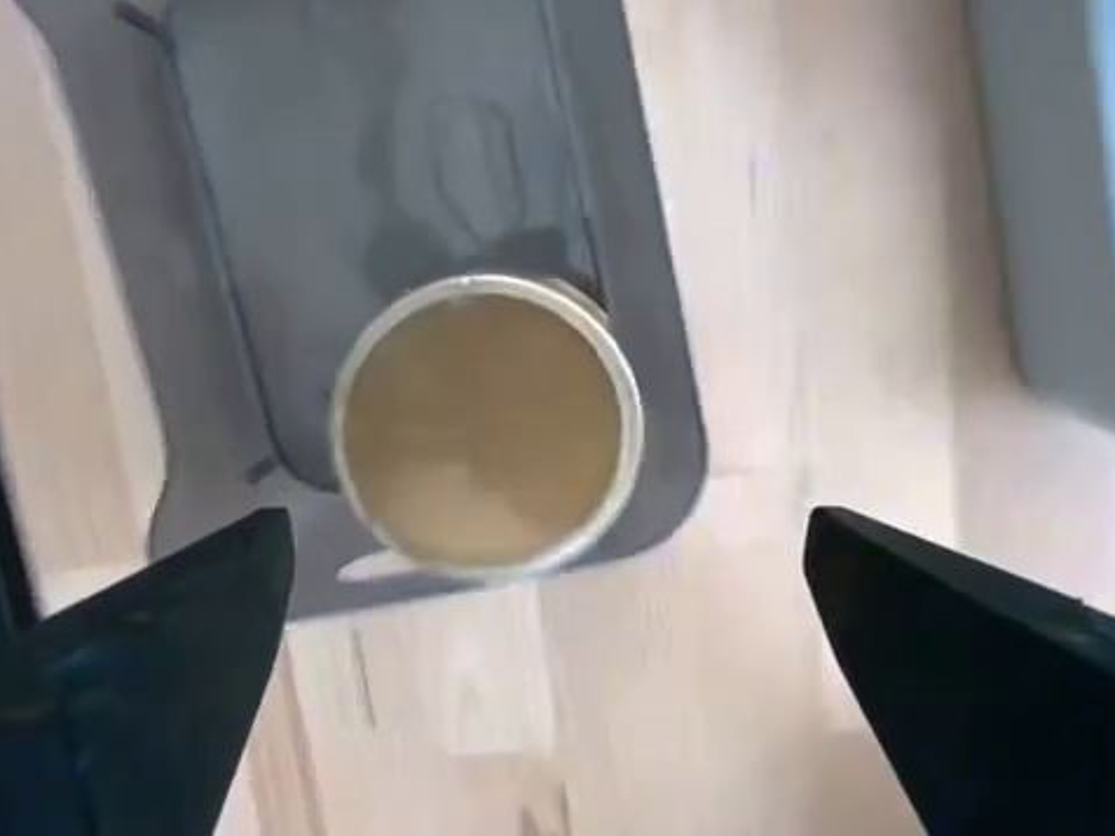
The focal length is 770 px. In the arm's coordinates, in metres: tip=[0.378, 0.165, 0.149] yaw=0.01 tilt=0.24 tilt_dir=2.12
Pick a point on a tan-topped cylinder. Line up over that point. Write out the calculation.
Tan-topped cylinder: pixel (486, 425)
Going straight down, the gripper lands at: (563, 489)
Gap right in the picture ≈ -0.015 m
Gap up in the picture ≈ 0.012 m
Picture right, in the arm's axes = (cos(yaw), sin(yaw)) = (cos(0.01), sin(0.01)) = (1.000, 0.010)
Picture up, in the arm's axes = (-sin(yaw), cos(yaw)) = (-0.010, 1.000)
Move = gap right × picture right + gap up × picture up = -0.015 × (1.000, 0.010) + 0.012 × (-0.010, 1.000) = (-0.015, 0.012) m
Goal = tip + move = (0.378, 0.165) + (-0.015, 0.012) = (0.363, 0.177) m
Length of the move = √((-0.015)² + 0.012²) = 0.019 m
Lined up already (within 0.02 m)? 0.019 < 0.02, so yes
